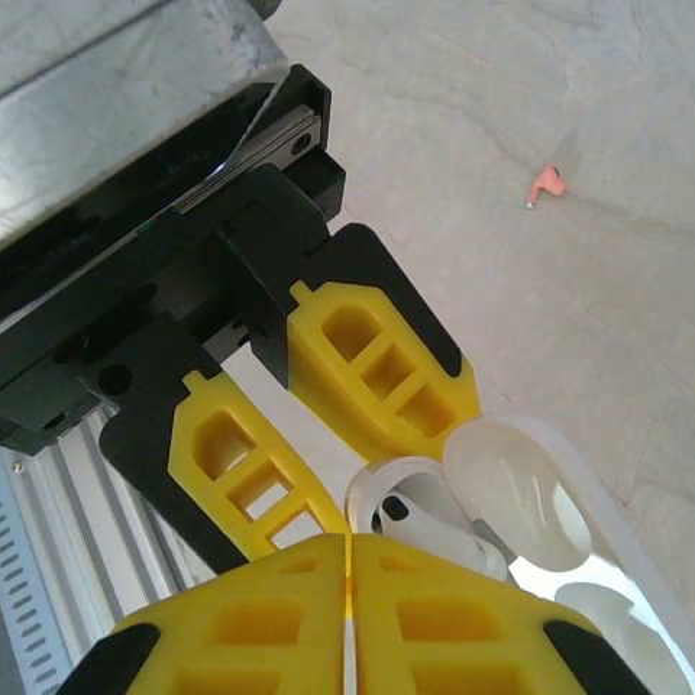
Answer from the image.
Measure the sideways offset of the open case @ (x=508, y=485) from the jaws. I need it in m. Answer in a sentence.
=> To be in line with the open case @ (x=508, y=485), the fingertips should slide 0.03 m right.
